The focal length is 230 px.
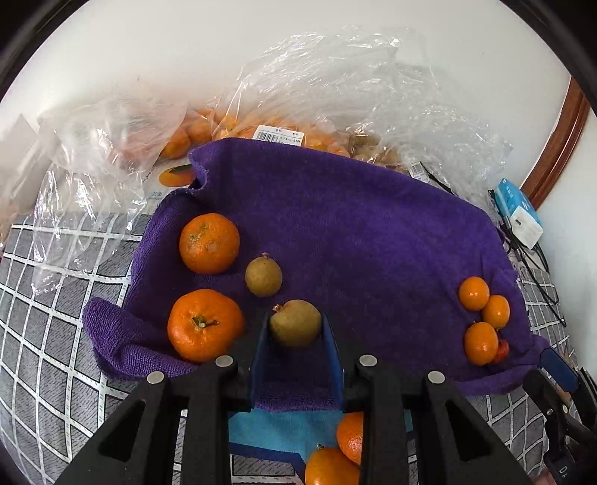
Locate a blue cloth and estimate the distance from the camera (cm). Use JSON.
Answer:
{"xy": [283, 428], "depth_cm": 10.5}

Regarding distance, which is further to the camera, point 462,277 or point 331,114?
point 331,114

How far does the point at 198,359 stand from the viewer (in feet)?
0.308

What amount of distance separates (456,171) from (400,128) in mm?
123

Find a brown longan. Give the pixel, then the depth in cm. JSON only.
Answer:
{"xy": [294, 324], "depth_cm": 10.5}

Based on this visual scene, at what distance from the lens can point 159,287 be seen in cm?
11.5

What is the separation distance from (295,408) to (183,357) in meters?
0.060

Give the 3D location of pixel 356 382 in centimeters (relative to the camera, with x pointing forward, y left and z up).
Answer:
(6.9, -2.1, -4.3)

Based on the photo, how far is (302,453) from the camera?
0.097m

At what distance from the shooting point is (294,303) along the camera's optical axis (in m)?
0.114

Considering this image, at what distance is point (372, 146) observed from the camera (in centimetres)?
24.4

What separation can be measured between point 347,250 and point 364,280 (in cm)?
2.9

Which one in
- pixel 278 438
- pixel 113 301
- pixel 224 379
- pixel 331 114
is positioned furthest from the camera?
pixel 331 114

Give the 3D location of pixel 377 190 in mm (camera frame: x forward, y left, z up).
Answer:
(216, -84, 70)

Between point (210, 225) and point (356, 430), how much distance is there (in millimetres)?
142

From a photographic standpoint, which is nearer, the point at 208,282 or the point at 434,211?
the point at 208,282

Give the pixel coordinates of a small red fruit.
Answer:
(501, 351)

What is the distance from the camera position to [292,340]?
105 mm

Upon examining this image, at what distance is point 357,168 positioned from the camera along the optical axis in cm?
20.6

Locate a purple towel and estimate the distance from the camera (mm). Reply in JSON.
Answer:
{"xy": [355, 231], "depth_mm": 193}

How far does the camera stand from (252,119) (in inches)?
9.09
